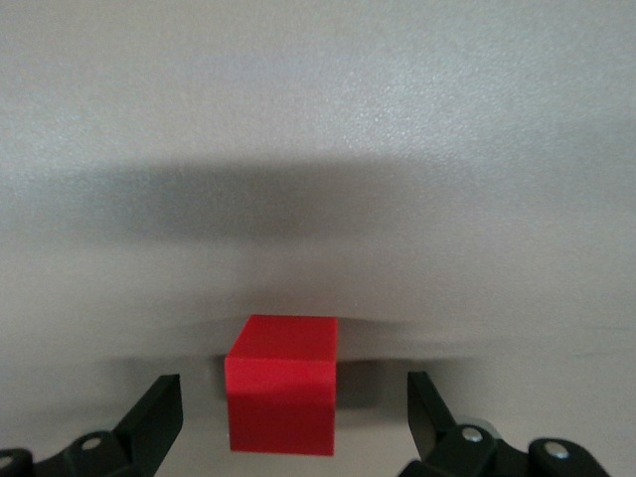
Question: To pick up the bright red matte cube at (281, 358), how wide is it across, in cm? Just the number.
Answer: 3.5

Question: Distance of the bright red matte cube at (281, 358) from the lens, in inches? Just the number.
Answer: 4.8

